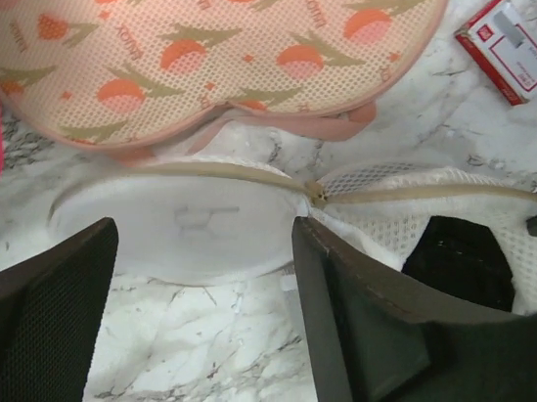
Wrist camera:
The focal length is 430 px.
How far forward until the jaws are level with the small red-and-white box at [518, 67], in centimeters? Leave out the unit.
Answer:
16.6
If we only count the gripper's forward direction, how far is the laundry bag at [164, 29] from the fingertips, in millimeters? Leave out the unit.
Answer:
157
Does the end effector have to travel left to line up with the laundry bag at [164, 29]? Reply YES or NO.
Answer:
YES
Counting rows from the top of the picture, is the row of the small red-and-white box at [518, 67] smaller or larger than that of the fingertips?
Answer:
smaller
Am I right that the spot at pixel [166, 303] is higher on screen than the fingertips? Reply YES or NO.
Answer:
NO
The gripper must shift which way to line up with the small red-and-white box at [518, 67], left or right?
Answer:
right
